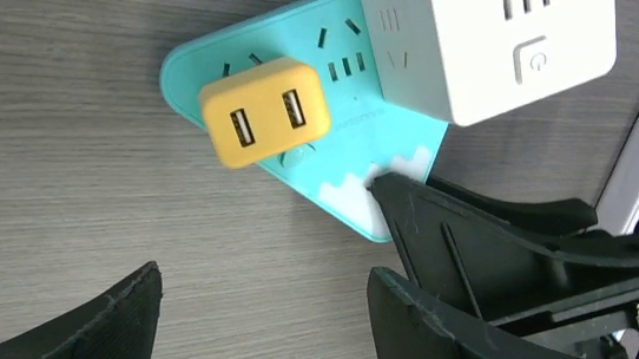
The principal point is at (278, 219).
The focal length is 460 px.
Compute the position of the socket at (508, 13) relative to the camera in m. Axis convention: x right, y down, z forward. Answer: [0.068, -0.061, 0.136]
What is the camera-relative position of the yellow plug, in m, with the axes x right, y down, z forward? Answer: [-0.005, -0.037, 0.157]
